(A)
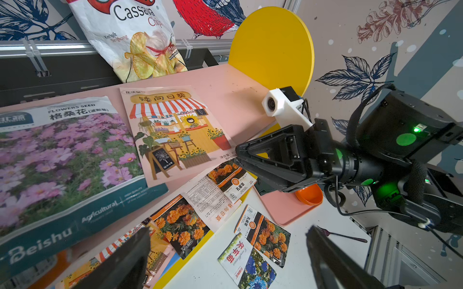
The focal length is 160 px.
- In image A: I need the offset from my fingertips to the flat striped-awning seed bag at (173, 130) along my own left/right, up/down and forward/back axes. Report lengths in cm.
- 7.2 centimeters left, 0.6 centimeters up and 13.1 centimeters forward
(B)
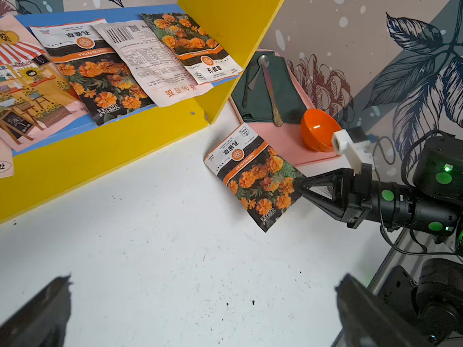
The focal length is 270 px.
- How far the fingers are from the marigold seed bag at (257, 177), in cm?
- ~39.5 centimeters
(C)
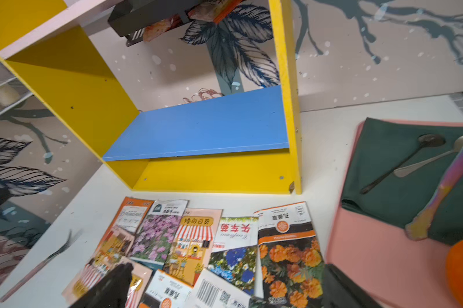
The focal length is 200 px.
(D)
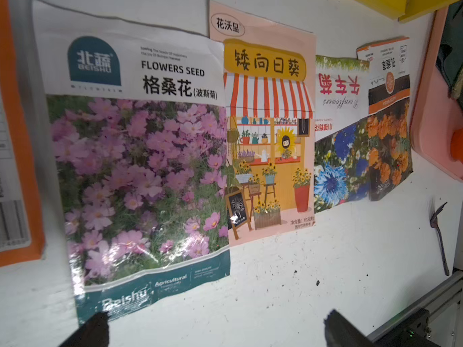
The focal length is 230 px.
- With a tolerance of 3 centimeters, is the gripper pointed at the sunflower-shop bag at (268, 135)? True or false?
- False
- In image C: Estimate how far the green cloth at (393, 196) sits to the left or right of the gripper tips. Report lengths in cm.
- 30.7 centimeters right
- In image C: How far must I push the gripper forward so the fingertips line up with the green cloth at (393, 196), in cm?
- ~23.0 centimeters
